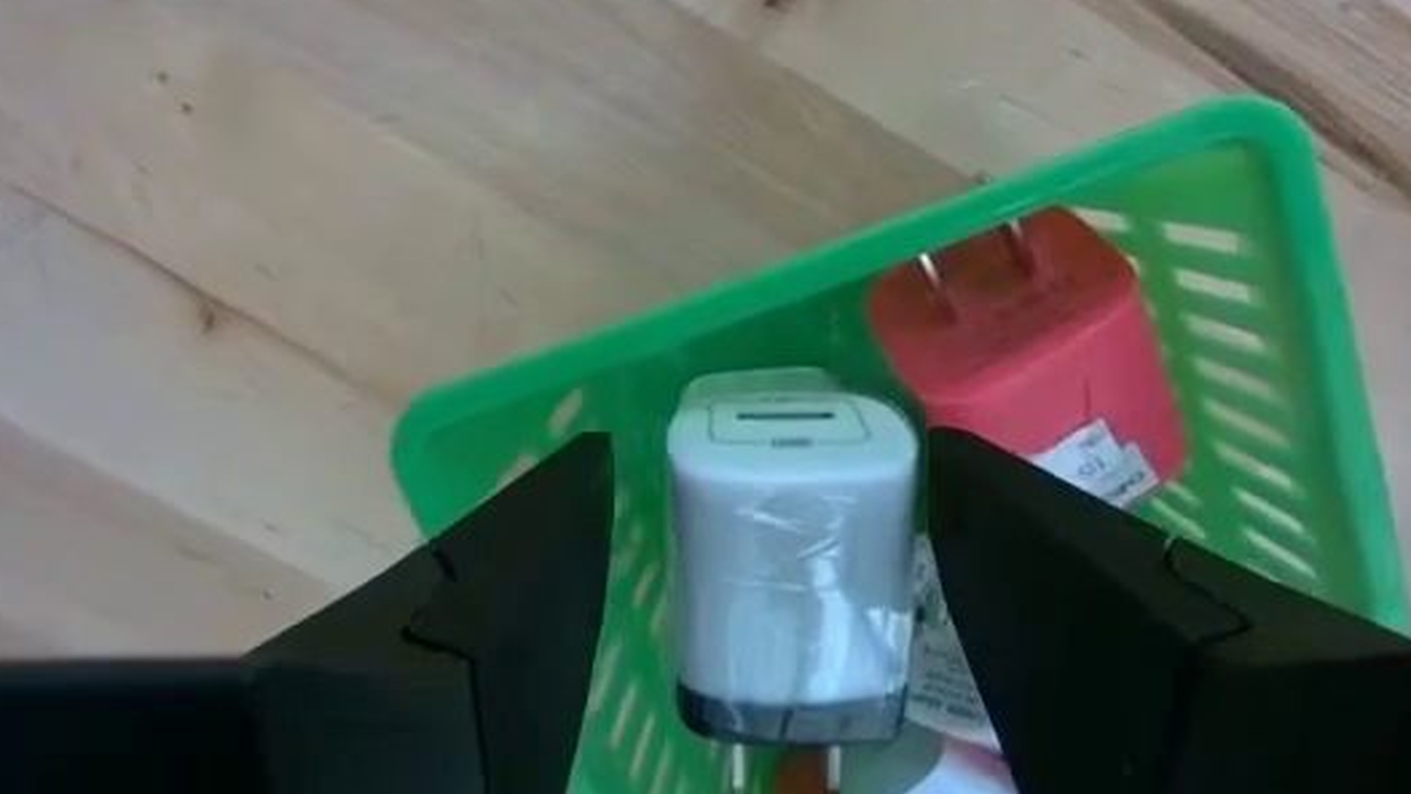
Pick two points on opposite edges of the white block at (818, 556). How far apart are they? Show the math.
True size ≈ 2.7 cm
Edges: (674, 556), (913, 556)
Apparent size = 913 - 674 = 239 px
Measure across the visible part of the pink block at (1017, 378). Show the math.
True size ≈ 3.2 cm
Edges: (926, 414), (1152, 327)
Apparent size = √((1152 - 926)² + (414 - 327)²) = 242 px
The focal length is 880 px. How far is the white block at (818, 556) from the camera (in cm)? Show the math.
Distance from the camera = focal length · true size / apparent size = 880 · 2.7 / 239 = 9.9 cm
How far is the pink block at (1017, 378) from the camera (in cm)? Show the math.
Distance from the camera = focal length · true size / apparent size = 880 · 3.2 / 242 = 11.6 cm
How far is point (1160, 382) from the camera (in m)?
0.122
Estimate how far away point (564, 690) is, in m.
0.083
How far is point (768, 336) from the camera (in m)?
0.151
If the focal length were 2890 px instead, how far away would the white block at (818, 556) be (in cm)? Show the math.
Distance from the camera = focal length · true size / apparent size = 2890 · 2.7 / 239 = 32.6 cm
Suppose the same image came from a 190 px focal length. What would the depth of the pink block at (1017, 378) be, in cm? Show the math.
Distance from the camera = focal length · true size / apparent size = 190 · 3.2 / 242 = 2.5 cm
